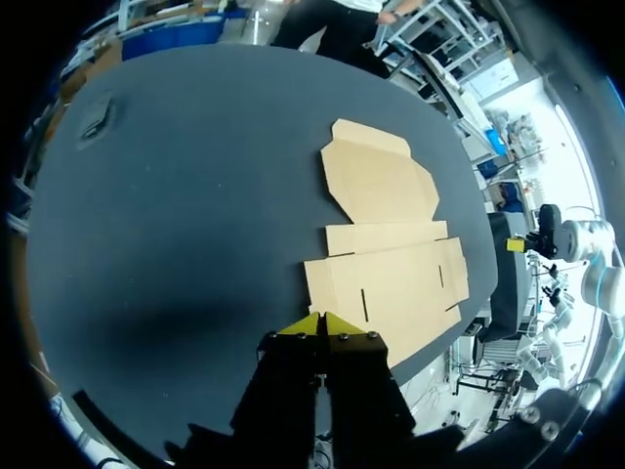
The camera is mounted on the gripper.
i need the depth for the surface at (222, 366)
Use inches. Maybe 6.6 in.
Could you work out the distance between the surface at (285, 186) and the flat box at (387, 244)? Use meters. Close to 0.167 m.
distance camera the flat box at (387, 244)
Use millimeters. Depth: 294 mm.
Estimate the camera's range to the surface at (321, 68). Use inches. Its depth is about 12.9 in.
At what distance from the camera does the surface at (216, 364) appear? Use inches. It's about 6.5 in away.
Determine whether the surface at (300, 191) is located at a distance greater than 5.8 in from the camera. Yes
